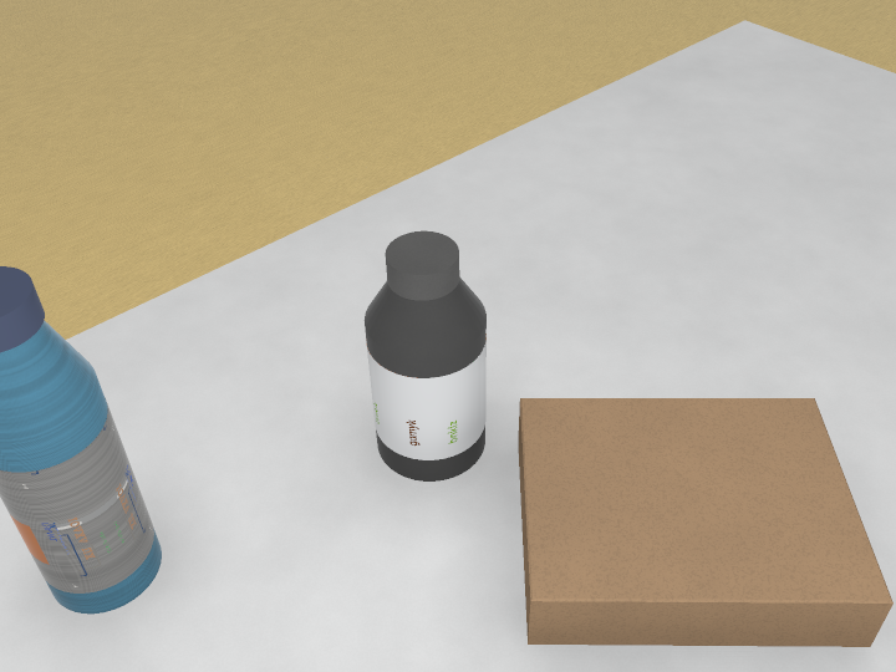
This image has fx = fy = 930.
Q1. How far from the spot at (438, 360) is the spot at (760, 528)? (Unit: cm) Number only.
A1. 14.5

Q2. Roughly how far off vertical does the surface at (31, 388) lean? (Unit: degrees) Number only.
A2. 19

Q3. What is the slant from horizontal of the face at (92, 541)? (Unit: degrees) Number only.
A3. 90

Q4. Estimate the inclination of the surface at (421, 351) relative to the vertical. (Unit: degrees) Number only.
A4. 30

